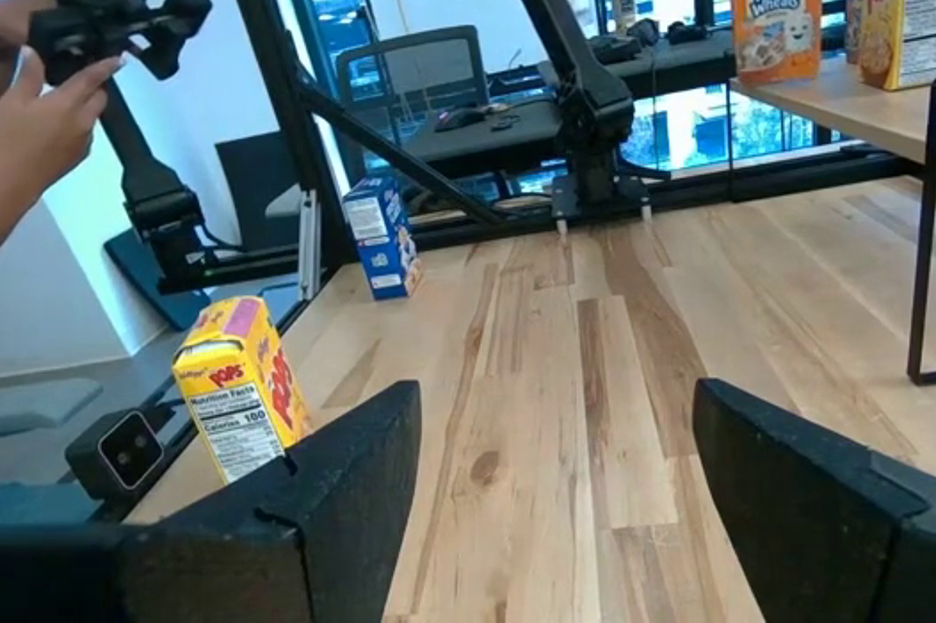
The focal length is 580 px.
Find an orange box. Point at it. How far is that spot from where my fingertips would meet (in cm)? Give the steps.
Where the fingertips would meet: at (567, 402), depth ≈ 10.9 cm
Orange box: at (776, 8), depth ≈ 53.6 cm
Forward = object depth − fingertip depth = 53.6 − 10.9 = 42.7 cm
Right of the fingertips ≈ 23.8 cm
Down from the fingertips ≈ -29.5 cm
Distance = √(forward² + right² + down²) = √(42.7² + 23.8² + (-29.5)²) = 57.1 cm
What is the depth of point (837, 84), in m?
0.504
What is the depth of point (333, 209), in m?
0.768
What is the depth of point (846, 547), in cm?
6.4
